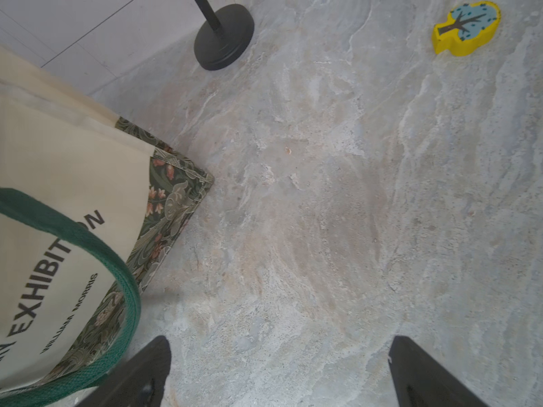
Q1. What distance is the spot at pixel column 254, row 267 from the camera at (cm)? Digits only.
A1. 27.1

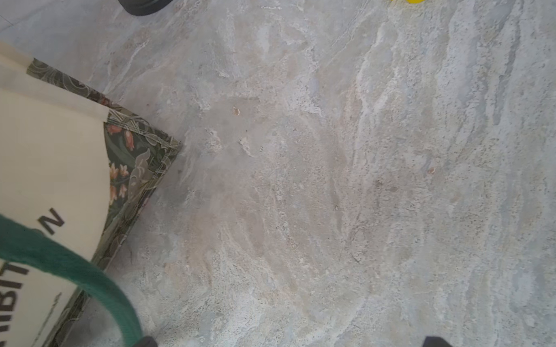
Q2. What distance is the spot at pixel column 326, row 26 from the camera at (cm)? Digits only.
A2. 30.3

